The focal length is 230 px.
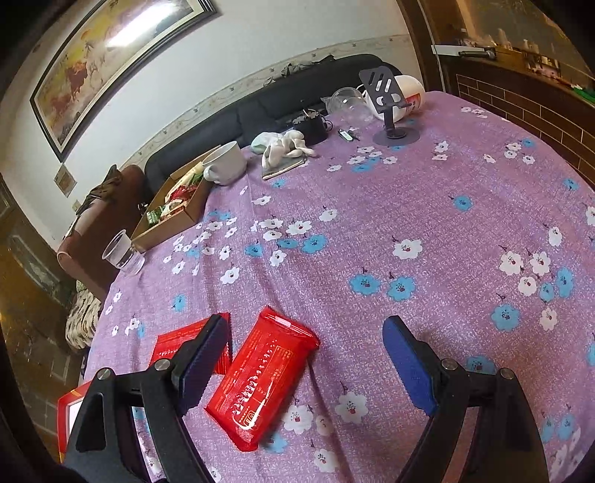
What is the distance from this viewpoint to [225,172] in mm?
401

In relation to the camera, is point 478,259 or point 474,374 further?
point 478,259

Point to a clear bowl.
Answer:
[351,104]

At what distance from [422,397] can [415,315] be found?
0.304 ft

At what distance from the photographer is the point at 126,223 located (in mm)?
1165

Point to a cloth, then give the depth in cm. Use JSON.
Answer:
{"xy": [282, 145], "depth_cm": 36.0}

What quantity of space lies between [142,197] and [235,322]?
1654 mm

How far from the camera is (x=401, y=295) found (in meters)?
0.16

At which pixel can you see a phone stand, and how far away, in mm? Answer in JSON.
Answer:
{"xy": [390, 107], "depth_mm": 281}

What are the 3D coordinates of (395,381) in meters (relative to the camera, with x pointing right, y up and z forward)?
(0.059, -0.081, 0.123)

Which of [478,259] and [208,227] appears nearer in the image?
[478,259]

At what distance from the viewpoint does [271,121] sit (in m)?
1.16

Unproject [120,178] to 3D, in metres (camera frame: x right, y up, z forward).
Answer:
(-1.232, 0.523, 1.106)

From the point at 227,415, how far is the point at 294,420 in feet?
0.16

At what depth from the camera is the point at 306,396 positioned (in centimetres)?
13.7

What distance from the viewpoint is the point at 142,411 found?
0.16 metres

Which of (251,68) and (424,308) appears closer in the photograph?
(424,308)

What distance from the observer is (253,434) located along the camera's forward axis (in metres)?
0.12

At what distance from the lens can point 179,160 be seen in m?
1.25

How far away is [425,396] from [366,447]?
0.264ft

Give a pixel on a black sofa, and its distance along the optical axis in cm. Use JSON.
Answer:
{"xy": [260, 104], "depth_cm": 111.7}
